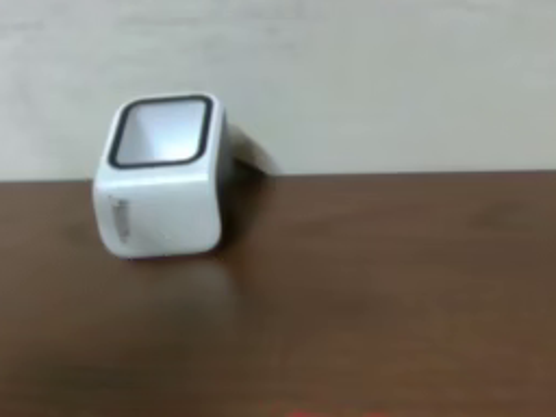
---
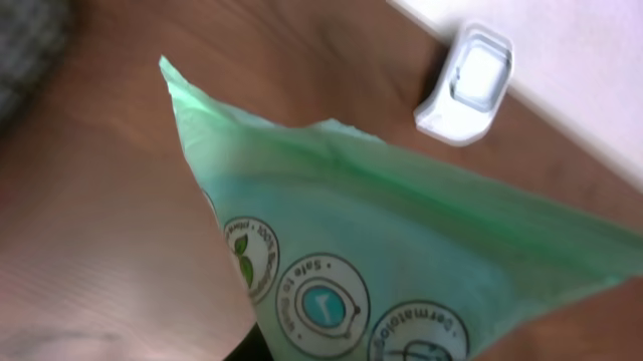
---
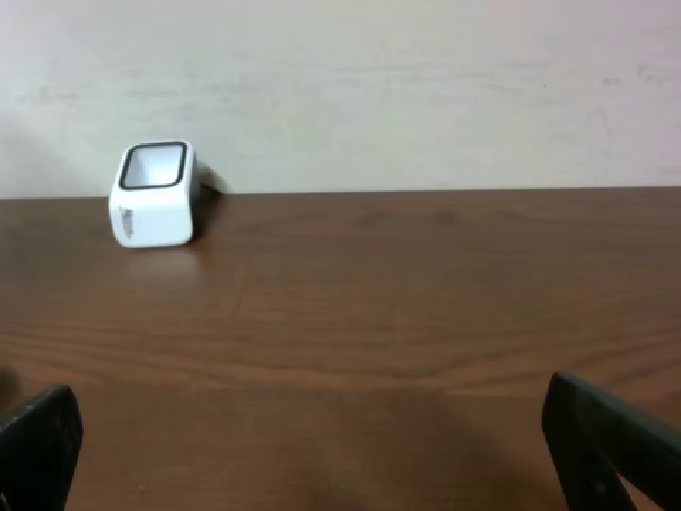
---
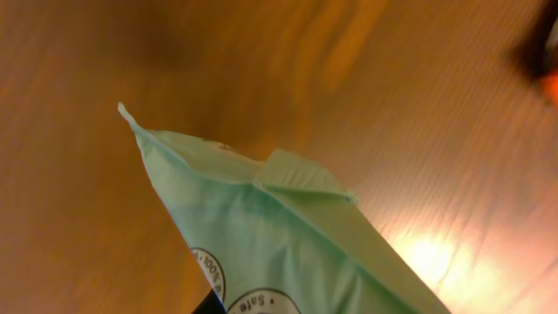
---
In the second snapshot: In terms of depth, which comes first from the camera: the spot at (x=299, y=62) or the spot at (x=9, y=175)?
the spot at (x=9, y=175)
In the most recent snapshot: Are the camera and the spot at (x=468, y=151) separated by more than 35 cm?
nope
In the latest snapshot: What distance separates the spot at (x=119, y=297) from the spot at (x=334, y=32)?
28.8 cm
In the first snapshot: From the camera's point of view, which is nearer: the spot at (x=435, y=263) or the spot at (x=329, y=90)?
the spot at (x=435, y=263)
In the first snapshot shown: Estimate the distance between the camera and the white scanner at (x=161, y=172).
50.1 cm
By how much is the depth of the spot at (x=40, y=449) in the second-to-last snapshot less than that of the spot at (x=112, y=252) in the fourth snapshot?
16.9 cm
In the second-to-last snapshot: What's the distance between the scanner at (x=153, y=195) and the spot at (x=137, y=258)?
7.1 cm
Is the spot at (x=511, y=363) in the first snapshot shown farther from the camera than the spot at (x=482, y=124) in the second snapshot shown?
nope
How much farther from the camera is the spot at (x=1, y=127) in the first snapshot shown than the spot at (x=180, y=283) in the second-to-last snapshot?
24.9 cm
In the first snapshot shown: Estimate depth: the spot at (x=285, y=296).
45.3 cm
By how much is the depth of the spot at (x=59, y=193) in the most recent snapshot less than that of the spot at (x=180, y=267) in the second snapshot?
11.6 cm
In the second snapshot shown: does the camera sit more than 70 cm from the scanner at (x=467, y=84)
nope
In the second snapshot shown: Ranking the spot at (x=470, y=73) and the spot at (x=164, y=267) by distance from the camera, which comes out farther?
the spot at (x=470, y=73)
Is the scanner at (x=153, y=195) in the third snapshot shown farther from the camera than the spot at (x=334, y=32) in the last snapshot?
yep
